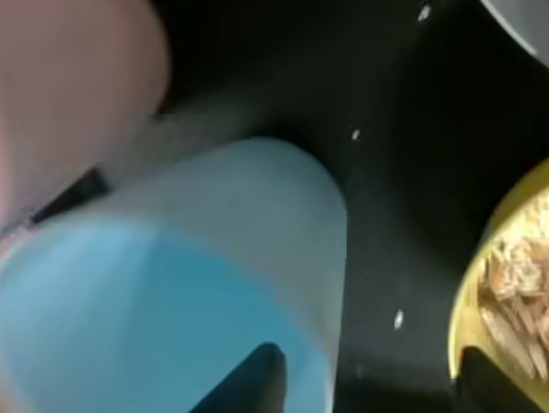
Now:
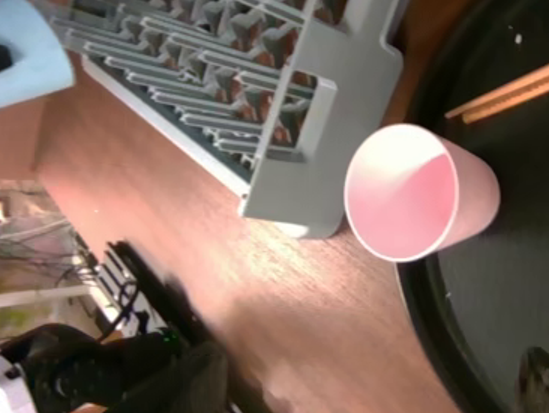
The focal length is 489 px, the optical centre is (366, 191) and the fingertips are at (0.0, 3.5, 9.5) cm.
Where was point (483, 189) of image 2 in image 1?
[97, 26]
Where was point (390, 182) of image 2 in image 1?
out of view
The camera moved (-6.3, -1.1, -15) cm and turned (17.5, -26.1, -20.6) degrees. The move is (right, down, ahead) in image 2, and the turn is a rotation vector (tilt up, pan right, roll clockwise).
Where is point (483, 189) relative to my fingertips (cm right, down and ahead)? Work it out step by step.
In image 1: (97, 26)
Lens distortion: small
With the camera's turn undone = (97, 26) rotated by (-17.5, 26.1, 20.6) degrees = (385, 156)
Shift in x = 385 - 483 = -98 px
Pixels from centre = 385 - 366 = 19 px
Depth = (focal length × move right - pixels from centre × move ahead) / shift = (489 × (-6.3) - 19 × (-15)) / (-98) = (-3080.7 - (-285)) / (-98) = -2795.7 / (-98) = 28.5 cm
Right of the camera = (x - centre x) × depth / focal length = (483 - 366) × 28.5 / 489 = 6.8 cm
Down from the camera = (y - centre y) × depth / focal length = (189 - 191) × 28.5 / 489 = -0.1 cm
Offset = (right, down, depth) - fingertips = (6.8, -0.1, 28.5) - (0.0, 3.5, 9.5) = (6.8, -3.6, 19.0) cm
Would closing now pinch that exact spot? no
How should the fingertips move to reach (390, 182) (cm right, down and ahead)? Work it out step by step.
In image 1: out of view, so can't triangulate
Depth ≈ 30.8 cm
Right of the camera = (x - centre x) × depth / focal length = (390 - 366) × 30.8 / 489 = 1.5 cm
Down from the camera = (y - centre y) × depth / focal length = (182 - 191) × 30.8 / 489 = -0.6 cm
Offset = (right, down, depth) - fingertips = (1.5, -0.6, 30.8) - (0.0, 3.5, 9.5) = (1.5, -4.1, 21.3) cm
Would closing now pinch that exact spot? no
